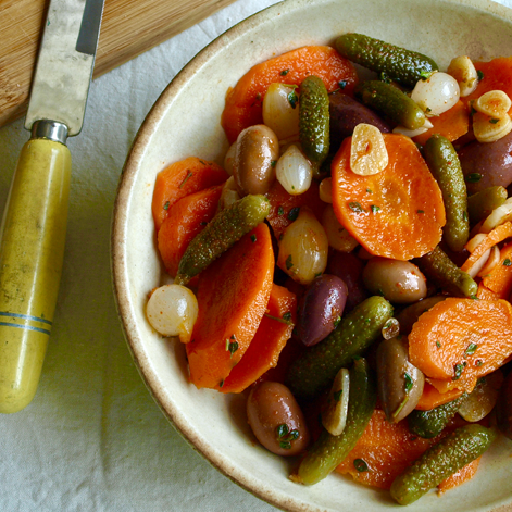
Measure the sliced carrot near <229, 308> for me, longest side. [centimeters] Tell me briefly.
5.5 cm, roughly.

Give me the depth of the yellow knife handle. [centimeters] Tell me briefly.
34.0 cm, roughly.

Report the longest visible dimension of the cornichon near <351, 432>. [centimeters] Answer in a sentence.
It measures roughly 3.8 cm.

What distance separates the yellow knife handle near <25, 277> from the sliced carrot near <229, 308>? [centimeters] Answer in a sentence.
My estimate is 7.8 cm.

